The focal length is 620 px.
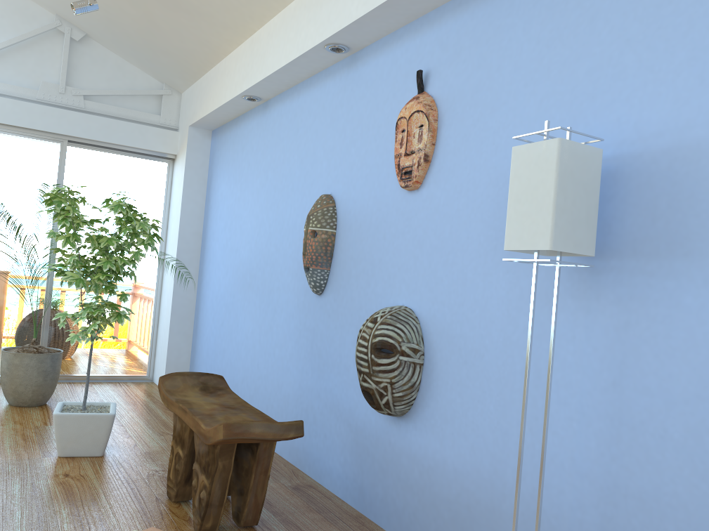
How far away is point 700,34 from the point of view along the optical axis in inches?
63.2

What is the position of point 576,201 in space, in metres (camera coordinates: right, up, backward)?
(0.60, 0.17, -1.69)

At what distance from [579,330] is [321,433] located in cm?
168

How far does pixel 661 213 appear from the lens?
1655 millimetres

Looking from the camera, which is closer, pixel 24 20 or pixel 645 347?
pixel 645 347

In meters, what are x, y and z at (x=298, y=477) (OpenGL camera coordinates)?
(-0.29, -1.09, -3.19)

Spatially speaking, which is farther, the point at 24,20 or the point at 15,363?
the point at 24,20

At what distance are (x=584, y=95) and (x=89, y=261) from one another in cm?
251

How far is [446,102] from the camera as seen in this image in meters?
2.50

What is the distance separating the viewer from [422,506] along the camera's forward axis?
2.41 meters

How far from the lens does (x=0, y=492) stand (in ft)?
8.67

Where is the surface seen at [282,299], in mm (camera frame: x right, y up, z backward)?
(-433, -204, -3723)

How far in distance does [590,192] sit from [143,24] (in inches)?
153

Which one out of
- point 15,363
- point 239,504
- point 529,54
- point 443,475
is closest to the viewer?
point 529,54

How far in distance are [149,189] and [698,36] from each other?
4688mm

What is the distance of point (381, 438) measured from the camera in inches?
106

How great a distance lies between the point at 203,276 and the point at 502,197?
11.3 ft

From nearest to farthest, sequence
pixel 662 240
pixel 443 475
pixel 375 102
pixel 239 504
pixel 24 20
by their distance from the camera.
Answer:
1. pixel 662 240
2. pixel 443 475
3. pixel 239 504
4. pixel 375 102
5. pixel 24 20

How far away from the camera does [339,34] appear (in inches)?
118

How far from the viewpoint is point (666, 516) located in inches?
61.7

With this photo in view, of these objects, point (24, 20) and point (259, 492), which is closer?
point (259, 492)

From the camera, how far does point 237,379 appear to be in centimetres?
424

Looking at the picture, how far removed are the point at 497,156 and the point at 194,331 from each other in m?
3.63
